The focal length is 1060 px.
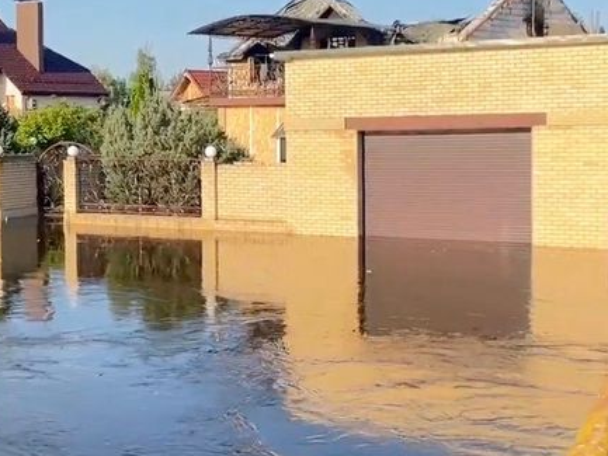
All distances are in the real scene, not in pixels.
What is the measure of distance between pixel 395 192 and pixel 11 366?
10709 millimetres

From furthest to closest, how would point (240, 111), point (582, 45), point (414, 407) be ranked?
point (240, 111)
point (582, 45)
point (414, 407)

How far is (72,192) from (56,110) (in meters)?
7.98

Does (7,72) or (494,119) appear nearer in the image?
(494,119)

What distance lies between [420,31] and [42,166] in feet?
59.0

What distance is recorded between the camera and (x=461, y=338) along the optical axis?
11.3 meters

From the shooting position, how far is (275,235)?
2114 centimetres

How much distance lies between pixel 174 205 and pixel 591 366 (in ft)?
47.5

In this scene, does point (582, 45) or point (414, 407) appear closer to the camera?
point (414, 407)

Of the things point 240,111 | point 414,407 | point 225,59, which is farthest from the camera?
point 225,59

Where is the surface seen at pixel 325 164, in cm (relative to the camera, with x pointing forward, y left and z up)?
(2030, -40, 121)

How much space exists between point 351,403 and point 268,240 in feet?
37.9

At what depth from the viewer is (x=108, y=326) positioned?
40.5ft

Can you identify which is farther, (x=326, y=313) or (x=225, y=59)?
(x=225, y=59)

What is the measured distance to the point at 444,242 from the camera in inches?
758

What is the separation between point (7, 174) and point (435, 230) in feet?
37.0

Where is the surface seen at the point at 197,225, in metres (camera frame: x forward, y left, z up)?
(22.49, 2.26, 0.06)

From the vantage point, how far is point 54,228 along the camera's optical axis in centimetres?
2378

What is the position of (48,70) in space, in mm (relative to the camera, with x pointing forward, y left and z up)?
(49061, 11881, 7310)

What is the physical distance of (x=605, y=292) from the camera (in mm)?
13891

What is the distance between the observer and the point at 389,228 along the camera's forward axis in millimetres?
19981

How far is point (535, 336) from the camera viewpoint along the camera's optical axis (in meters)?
11.3

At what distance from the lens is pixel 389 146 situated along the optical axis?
65.3 feet
